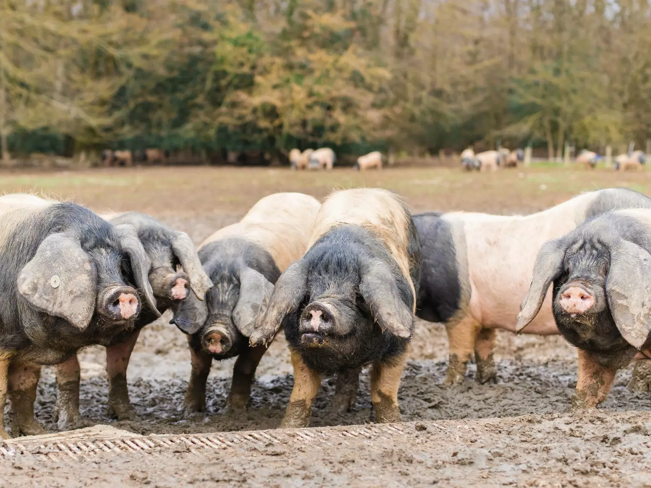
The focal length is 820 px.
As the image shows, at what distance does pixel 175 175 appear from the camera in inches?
1082

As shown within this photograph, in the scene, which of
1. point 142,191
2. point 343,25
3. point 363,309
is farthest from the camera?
point 343,25

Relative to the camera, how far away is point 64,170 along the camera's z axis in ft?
101

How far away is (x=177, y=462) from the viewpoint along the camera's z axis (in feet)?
12.8

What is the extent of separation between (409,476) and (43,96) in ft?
91.2

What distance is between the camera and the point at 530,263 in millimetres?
6504

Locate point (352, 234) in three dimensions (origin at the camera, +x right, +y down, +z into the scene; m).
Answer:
(0.17, -0.06, 5.31)

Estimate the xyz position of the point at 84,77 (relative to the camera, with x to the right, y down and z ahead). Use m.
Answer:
(-9.45, -6.52, 32.27)

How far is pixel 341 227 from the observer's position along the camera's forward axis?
5.46m

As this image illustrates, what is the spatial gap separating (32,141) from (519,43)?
26.0 meters

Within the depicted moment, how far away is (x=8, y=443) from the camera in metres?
4.29

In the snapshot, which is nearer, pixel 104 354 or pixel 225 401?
pixel 225 401

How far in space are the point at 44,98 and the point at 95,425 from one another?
25.2 metres

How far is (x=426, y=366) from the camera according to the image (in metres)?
7.59

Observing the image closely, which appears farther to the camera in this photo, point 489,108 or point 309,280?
point 489,108

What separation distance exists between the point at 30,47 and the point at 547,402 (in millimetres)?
24008

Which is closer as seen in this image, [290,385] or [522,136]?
[290,385]

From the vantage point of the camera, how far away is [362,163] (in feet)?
111

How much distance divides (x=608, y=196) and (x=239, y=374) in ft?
10.4

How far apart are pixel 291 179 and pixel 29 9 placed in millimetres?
10836

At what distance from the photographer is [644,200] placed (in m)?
6.29

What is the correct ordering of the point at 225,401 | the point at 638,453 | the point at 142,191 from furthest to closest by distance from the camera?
the point at 142,191
the point at 225,401
the point at 638,453

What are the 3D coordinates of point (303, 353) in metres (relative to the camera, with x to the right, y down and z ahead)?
(-0.14, 0.68, 5.06)
